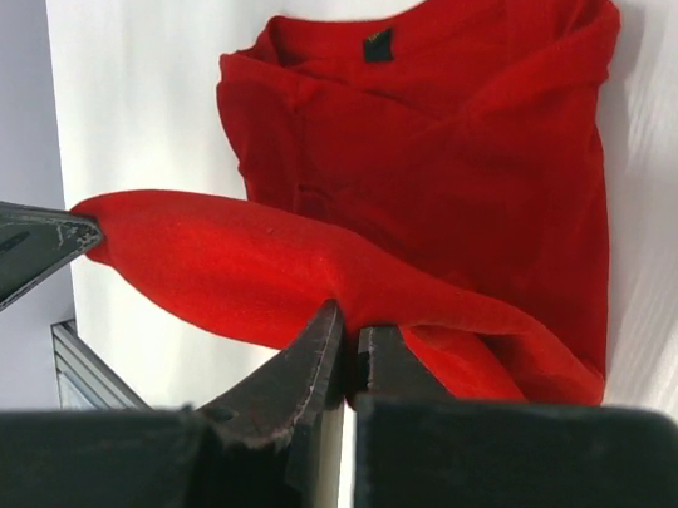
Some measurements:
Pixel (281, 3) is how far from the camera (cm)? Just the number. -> 33.7
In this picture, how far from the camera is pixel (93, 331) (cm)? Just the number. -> 68.7
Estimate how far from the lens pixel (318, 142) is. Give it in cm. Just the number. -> 33.7
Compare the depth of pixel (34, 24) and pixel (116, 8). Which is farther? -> pixel (34, 24)
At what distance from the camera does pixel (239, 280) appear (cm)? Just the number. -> 19.5
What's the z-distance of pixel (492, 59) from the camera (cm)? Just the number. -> 24.9
